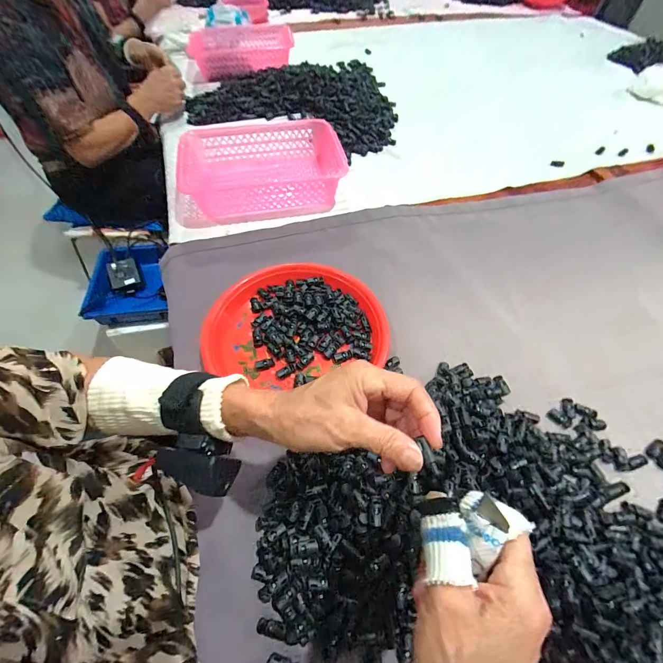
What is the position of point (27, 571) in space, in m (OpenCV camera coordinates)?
(-0.179, 0.141, 0.192)

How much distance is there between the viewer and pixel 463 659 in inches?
6.04

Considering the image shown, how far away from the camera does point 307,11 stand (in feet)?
4.59

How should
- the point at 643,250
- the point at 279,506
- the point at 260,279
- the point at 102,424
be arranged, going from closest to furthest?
the point at 102,424 < the point at 279,506 < the point at 260,279 < the point at 643,250

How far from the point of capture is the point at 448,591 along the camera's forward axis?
0.551 ft

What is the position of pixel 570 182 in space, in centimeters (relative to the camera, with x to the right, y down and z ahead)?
(53.5, -33.5, 73.2)

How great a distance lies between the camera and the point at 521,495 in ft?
1.11

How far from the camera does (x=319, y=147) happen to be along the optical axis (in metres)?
0.72

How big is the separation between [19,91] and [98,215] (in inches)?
12.41

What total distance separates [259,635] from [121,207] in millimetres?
1023

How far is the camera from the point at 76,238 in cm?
97.4

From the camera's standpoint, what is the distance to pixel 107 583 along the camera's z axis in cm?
25.9

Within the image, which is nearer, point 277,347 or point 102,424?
point 102,424

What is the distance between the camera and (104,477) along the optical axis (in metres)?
0.29

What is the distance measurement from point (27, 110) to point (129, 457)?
2.755 ft

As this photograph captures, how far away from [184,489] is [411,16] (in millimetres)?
1968

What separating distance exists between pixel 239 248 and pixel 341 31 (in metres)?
1.27

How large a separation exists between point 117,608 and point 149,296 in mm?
798

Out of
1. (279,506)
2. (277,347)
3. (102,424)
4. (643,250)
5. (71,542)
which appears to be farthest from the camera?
(643,250)

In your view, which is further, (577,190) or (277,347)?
(577,190)

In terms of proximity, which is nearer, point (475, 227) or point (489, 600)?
point (489, 600)

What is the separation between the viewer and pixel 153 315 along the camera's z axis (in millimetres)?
884

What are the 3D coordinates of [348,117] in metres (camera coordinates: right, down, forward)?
(0.042, -0.524, 0.801)
